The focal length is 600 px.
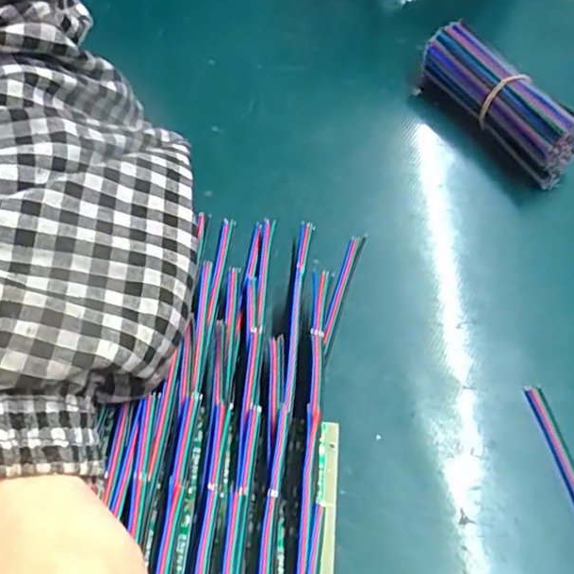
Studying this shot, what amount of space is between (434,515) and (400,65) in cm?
26.0

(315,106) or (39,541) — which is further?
(315,106)

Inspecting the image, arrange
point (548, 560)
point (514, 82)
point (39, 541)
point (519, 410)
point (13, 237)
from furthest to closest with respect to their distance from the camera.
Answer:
1. point (514, 82)
2. point (519, 410)
3. point (548, 560)
4. point (13, 237)
5. point (39, 541)

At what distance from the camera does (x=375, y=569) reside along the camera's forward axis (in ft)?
0.700

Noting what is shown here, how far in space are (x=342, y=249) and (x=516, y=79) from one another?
0.424 feet

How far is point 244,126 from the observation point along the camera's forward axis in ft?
1.095

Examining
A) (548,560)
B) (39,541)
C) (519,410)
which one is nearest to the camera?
(39,541)

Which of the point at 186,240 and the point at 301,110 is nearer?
the point at 186,240

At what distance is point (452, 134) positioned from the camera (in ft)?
1.094

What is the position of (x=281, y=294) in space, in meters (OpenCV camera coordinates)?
(-0.003, 0.004, 0.277)

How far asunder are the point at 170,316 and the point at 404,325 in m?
0.111

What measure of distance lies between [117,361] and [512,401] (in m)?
0.163

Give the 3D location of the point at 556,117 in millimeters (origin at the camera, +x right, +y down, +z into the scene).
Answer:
(129, -81, 301)

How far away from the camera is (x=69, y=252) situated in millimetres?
200

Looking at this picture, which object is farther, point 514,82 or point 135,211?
point 514,82

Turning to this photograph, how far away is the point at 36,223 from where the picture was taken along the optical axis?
0.648 feet

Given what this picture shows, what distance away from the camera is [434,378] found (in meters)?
0.256

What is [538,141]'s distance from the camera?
0.303m

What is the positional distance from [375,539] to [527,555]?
55 millimetres

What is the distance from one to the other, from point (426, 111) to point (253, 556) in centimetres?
25.0

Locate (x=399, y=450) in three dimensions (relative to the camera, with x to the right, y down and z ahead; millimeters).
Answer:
(44, 65, 239)

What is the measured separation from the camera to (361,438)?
240 millimetres

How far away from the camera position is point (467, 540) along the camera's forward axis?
0.221m
